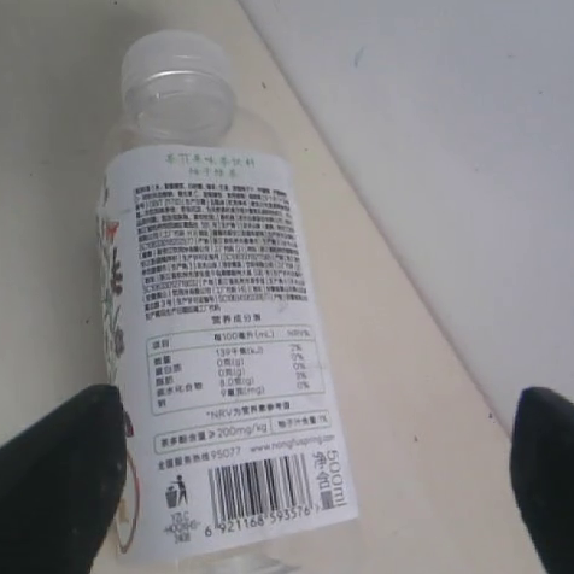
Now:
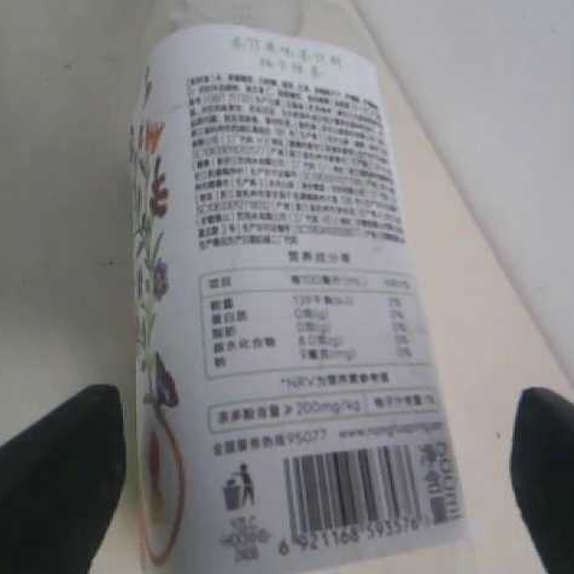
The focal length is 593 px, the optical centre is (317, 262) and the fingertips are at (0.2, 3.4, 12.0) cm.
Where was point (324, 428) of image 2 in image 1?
[239, 446]
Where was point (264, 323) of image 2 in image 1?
[194, 372]
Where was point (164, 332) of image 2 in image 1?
[122, 382]
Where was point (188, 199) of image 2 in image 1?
[137, 282]
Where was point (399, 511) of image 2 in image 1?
[295, 502]
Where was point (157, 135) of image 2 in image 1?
[113, 231]
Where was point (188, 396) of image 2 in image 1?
[140, 428]
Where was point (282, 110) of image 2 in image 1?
[207, 207]
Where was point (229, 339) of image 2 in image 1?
[168, 386]
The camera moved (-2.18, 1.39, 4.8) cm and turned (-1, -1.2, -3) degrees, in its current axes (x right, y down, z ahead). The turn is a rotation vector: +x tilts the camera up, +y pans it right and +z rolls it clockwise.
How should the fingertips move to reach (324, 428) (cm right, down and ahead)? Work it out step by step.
Match in image 1: (239, 446)
Lens distortion: small
Corrected for the turn = (239, 446) rotated by (1, 1.2, 3) degrees = (243, 430)
Shift in x = 243 - 324 = -81 px
Pixels from centre = 243 - 317 = -74 px
Depth = (focal length * move right - pixels from centre * move ahead) / shift = (593 * (-2.18) - (-74) * 4.8) / (-81) = (-1292.74 - (-355.2)) / (-81) = -937.54 / (-81) = 11.6 cm
Right of the camera = (x - centre x) * depth / focal length = (324 - 317) * 11.6 / 593 = 0.1 cm
Down from the camera = (y - centre y) * depth / focal length = (428 - 262) * 11.6 / 593 = 3.2 cm
Offset = (right, down, depth) - fingertips = (0.1, 3.2, 11.6) - (0.2, 3.4, 12.0) = (-0.1, -0.2, -0.4) cm
Would closing now pinch that exact spot? yes
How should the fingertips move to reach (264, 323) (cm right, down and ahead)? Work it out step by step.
Match in image 1: (194, 372)
Lens distortion: small
Corrected for the turn = (194, 372) rotated by (1, 1.2, 3) degrees = (202, 355)
Shift in x = 202 - 264 = -62 px
Pixels from centre = 202 - 317 = -115 px
Depth = (focal length * move right - pixels from centre * move ahead) / shift = (593 * (-2.18) - (-115) * 4.8) / (-62) = (-1292.74 - (-552)) / (-62) = -740.74 / (-62) = 11.9 cm
Right of the camera = (x - centre x) * depth / focal length = (264 - 317) * 11.9 / 593 = -1.1 cm
Down from the camera = (y - centre y) * depth / focal length = (323 - 262) * 11.9 / 593 = 1.2 cm
Offset = (right, down, depth) - fingertips = (-1.1, 1.2, 11.9) - (0.2, 3.4, 12.0) = (-1.3, -2.2, -0.1) cm
Would closing now pinch that exact spot? no
